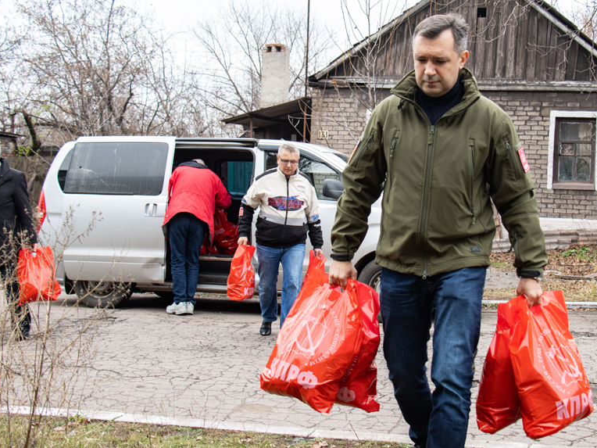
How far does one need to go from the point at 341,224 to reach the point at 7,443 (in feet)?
5.39

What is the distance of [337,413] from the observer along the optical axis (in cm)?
369

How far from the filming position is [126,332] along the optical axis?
606 cm

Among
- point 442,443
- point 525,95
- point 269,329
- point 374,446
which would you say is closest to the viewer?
point 442,443

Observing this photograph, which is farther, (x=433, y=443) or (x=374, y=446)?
(x=374, y=446)

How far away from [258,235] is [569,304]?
14.5 feet

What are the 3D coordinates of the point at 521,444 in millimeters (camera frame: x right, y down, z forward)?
(1134, 1120, 3084)

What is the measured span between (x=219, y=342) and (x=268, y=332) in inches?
19.5

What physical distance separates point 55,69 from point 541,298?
17291 mm

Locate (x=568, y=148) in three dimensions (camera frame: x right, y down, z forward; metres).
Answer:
(6.30, -1.75, 14.13)

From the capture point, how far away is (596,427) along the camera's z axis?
346 cm

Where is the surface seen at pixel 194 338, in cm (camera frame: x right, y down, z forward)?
(-98, 108, 580)

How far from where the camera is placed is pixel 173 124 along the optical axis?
67.3ft

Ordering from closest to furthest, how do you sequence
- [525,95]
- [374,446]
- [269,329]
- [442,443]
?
[442,443], [374,446], [269,329], [525,95]

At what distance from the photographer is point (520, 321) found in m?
2.52

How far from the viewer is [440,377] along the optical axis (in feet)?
7.88

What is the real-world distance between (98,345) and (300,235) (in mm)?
2036

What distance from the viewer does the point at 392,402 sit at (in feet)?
13.0

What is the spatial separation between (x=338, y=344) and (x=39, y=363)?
1263 mm

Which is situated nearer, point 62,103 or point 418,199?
point 418,199

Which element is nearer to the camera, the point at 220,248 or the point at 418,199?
the point at 418,199

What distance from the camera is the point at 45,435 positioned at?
8.70 feet

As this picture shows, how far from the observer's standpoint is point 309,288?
304 centimetres
